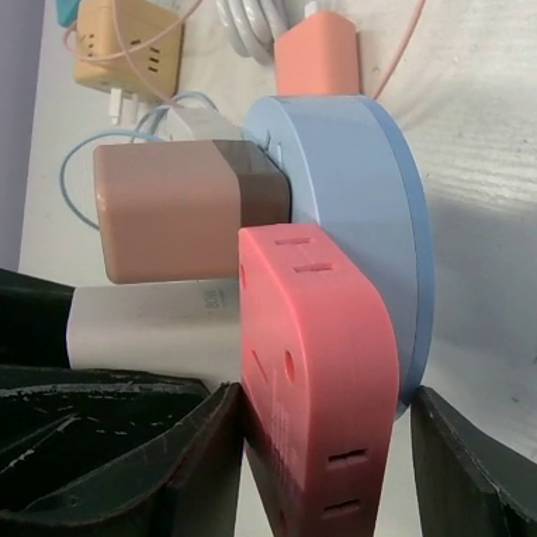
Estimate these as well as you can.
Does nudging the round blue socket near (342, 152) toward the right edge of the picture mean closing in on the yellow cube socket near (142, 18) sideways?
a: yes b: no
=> b: no
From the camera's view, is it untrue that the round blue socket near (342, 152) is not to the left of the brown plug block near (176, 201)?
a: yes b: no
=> b: no
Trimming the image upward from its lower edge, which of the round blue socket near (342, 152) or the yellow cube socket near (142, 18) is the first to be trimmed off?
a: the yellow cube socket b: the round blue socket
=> b: the round blue socket
